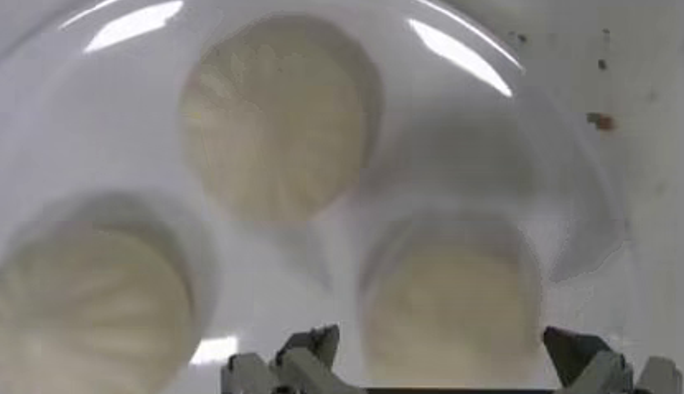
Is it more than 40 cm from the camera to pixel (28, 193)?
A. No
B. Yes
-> A
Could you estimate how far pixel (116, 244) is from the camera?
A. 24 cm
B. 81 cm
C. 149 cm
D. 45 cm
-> A
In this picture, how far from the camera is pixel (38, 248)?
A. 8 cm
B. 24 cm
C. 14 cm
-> B
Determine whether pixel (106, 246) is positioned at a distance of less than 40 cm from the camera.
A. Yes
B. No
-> A
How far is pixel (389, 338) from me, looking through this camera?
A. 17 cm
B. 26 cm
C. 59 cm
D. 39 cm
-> B
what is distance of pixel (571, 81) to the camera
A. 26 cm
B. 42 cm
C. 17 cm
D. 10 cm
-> A
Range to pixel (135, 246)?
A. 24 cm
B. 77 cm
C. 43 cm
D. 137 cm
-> A
